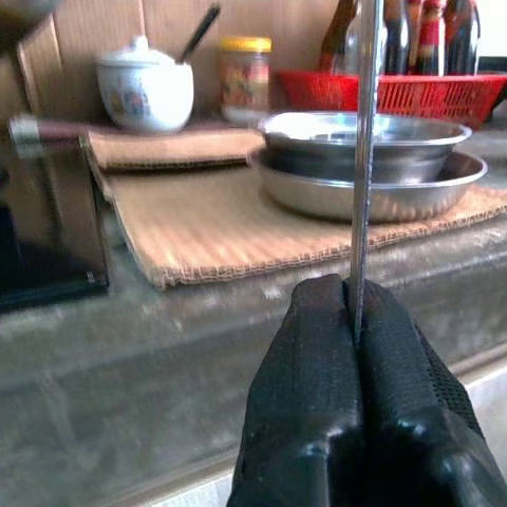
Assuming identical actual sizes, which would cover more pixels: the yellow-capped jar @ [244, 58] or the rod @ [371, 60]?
the rod
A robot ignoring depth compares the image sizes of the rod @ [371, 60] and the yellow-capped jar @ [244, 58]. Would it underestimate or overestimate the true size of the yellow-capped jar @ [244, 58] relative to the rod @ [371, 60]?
underestimate
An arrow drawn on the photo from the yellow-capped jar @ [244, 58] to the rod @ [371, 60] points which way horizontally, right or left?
right
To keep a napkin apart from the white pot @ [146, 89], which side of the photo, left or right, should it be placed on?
right
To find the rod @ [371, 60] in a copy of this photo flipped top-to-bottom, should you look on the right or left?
right
